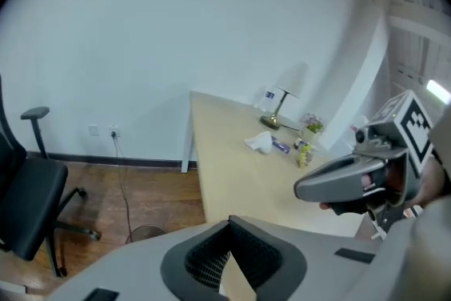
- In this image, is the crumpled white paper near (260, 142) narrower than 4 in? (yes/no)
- Yes
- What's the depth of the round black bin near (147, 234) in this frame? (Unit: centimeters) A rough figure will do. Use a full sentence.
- From where the picture was taken, the round black bin near (147, 234) is about 64 cm away.
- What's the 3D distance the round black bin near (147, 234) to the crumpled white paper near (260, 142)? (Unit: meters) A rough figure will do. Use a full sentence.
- Measured in 3D, the distance from the round black bin near (147, 234) to the crumpled white paper near (260, 142) is 0.89 m.
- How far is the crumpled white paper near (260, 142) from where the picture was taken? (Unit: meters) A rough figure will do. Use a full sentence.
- Along the camera's viewing axis, the crumpled white paper near (260, 142) is 0.34 m out.
